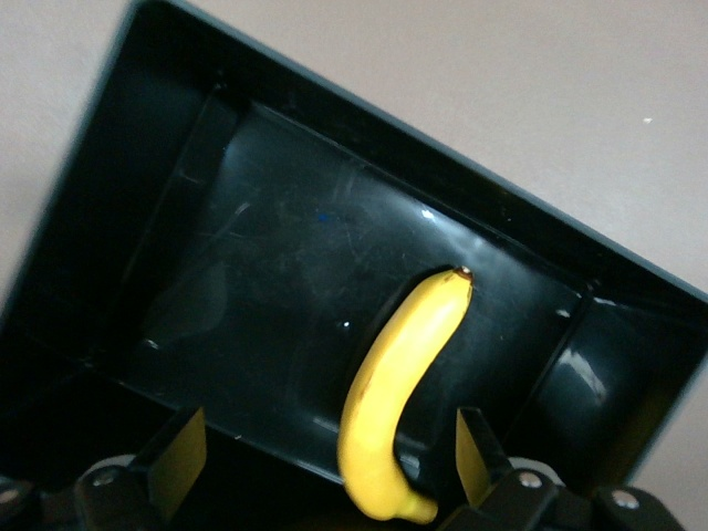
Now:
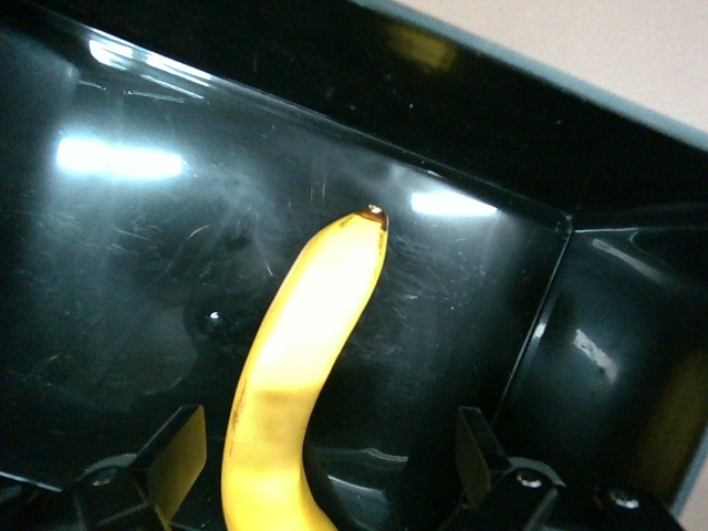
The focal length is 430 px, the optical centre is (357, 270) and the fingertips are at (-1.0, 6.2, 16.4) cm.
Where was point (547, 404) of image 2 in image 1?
[558, 410]
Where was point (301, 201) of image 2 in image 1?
[412, 254]
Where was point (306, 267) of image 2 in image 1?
[419, 304]
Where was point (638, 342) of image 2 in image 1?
[625, 379]
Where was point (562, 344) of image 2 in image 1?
[573, 372]
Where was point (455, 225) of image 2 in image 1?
[512, 282]
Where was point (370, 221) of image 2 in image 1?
[463, 279]
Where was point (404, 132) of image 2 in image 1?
[493, 222]
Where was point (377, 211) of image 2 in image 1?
[467, 271]
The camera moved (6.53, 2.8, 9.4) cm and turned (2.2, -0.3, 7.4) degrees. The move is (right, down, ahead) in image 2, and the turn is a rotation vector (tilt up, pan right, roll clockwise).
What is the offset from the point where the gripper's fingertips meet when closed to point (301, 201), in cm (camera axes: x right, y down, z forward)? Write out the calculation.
Same point in image 1: (412, 254)
Lens distortion: small
Corrected for the turn = (412, 254) rotated by (-2.2, 0.3, -7.4) degrees = (413, 263)
Disparity in x = 413 - 301 = 112 px
Pixels from centre = 413 - 357 = 56 px
Depth = (focal length * move right - pixels from centre * move ahead) / disparity = (430 * 6.53 - 56 * 9.4) / 112 = (2807.9 - 526.4) / 112 = 2281.5 / 112 = 20.4 cm
Right of the camera = (x - centre x) * depth / focal length = (301 - 357) * 20.4 / 430 = -2.7 cm
Down from the camera = (y - centre y) * depth / focal length = (201 - 270) * 20.4 / 430 = -3.3 cm
From the fingertips = (right, down, depth) - fingertips = (-2.7, -3.3, 20.4) - (-1.0, 6.2, 16.4) = (-1.7, -9.5, 4.0) cm
Between the fingers? no
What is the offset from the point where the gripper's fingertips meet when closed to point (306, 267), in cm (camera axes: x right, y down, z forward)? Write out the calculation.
Same point in image 1: (419, 304)
Lens distortion: small
Corrected for the turn = (419, 304) rotated by (-2.2, 0.3, -7.4) degrees = (426, 312)
Disparity in x = 426 - 306 = 120 px
Pixels from centre = 426 - 357 = 69 px
Depth = (focal length * move right - pixels from centre * move ahead) / disparity = (430 * 6.53 - 69 * 9.4) / 120 = (2807.9 - 648.6) / 120 = 2159.3 / 120 = 18.0 cm
Right of the camera = (x - centre x) * depth / focal length = (306 - 357) * 18.0 / 430 = -2.1 cm
Down from the camera = (y - centre y) * depth / focal length = (267 - 270) * 18.0 / 430 = -0.1 cm
From the fingertips = (right, down, depth) - fingertips = (-2.1, -0.1, 18.0) - (-1.0, 6.2, 16.4) = (-1.1, -6.3, 1.6) cm
Between the fingers? no
